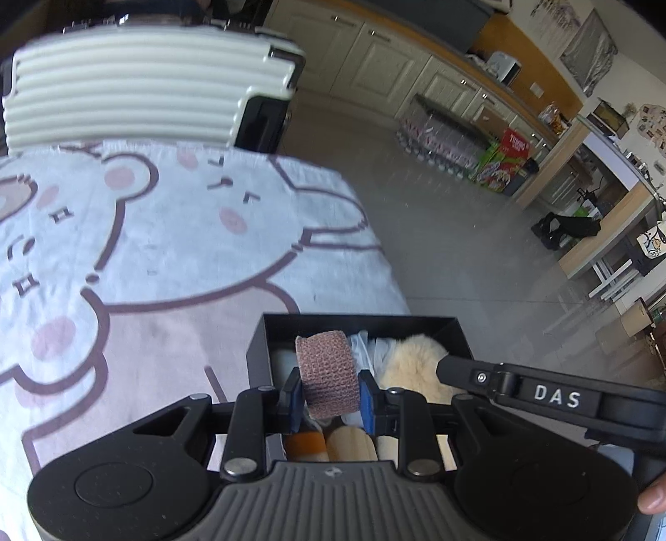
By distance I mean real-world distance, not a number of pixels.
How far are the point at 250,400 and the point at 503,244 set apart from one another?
129.9 centimetres

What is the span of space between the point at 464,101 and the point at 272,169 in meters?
1.384

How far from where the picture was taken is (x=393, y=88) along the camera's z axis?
114.5cm

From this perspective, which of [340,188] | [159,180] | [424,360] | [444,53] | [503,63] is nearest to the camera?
[424,360]

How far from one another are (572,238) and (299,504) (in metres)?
2.004

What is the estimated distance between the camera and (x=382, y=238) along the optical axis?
76.8cm

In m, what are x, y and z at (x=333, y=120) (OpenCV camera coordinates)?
(0.007, -0.766, 1.137)

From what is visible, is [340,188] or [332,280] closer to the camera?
[332,280]

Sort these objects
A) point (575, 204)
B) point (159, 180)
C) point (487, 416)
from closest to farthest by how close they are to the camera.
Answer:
1. point (487, 416)
2. point (159, 180)
3. point (575, 204)

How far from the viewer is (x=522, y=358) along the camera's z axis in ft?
2.461

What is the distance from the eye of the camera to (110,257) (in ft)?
0.840

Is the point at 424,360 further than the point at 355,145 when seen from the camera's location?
No

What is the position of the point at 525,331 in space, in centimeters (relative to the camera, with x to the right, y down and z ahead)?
(60.3, 8.3, 83.5)

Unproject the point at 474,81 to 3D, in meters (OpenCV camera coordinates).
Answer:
(0.705, -1.103, 1.126)

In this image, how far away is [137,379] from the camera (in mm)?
212

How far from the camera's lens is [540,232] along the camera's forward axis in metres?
1.431

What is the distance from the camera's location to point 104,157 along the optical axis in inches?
12.37

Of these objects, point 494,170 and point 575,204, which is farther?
point 575,204

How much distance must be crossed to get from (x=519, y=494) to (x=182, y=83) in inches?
19.64

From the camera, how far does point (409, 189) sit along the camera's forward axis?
1.012 m

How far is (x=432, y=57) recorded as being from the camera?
3.308ft

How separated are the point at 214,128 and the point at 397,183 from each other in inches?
29.49

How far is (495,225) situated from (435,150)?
1.394 ft
